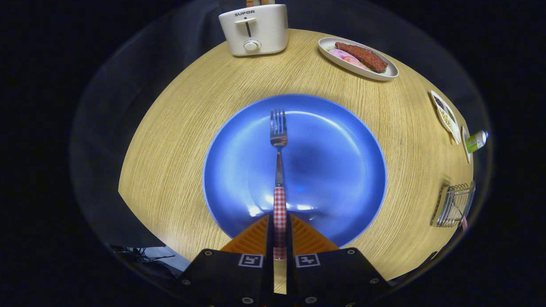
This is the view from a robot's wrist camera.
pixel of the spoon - No spoon visible
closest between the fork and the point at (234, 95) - The fork
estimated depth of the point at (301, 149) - 174 mm
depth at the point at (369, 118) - 187 mm
